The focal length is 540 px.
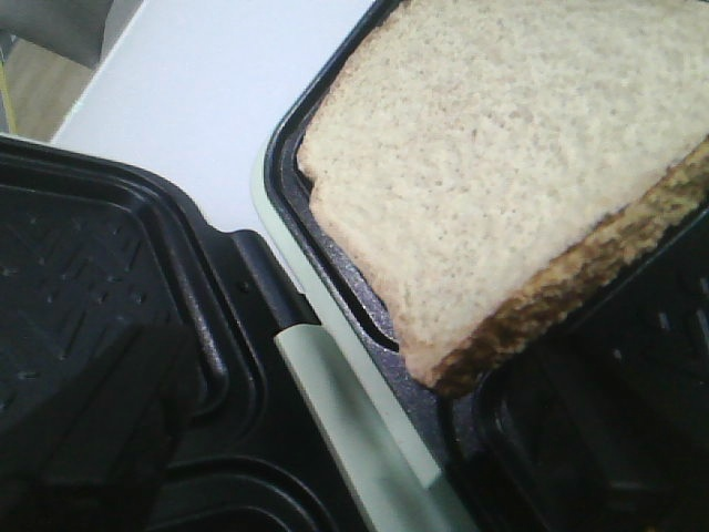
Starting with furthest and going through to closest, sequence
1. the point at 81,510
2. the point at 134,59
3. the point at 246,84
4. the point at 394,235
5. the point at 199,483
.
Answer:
the point at 134,59 > the point at 246,84 > the point at 394,235 > the point at 199,483 > the point at 81,510

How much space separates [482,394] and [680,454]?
0.080 m

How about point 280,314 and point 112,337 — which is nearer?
point 112,337

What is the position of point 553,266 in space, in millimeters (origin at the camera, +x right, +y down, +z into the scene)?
(47, 6, 129)

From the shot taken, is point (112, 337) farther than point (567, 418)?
Yes

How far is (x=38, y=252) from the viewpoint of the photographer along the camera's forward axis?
15.2 cm

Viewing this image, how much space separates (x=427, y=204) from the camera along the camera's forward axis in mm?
162

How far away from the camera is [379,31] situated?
20.1cm

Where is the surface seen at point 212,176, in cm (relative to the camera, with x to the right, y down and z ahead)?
(-9.0, -4.1, 34.1)

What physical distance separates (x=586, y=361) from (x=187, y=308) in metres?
0.113

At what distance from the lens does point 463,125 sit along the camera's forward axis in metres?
0.163

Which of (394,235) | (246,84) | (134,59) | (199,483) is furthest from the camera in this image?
(134,59)

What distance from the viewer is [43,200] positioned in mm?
171

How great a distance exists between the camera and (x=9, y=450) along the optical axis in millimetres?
72

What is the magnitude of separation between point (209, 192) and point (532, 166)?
0.238 meters

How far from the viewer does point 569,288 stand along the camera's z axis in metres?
0.130

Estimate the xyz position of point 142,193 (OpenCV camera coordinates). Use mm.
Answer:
(-76, -17, 193)

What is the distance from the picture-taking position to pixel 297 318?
0.181 meters

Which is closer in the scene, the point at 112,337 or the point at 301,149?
the point at 112,337

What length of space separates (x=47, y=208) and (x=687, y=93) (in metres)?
0.177

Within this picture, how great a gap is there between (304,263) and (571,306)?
3.87 inches

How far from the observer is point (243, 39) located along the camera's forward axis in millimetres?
358

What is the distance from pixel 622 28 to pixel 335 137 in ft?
0.312
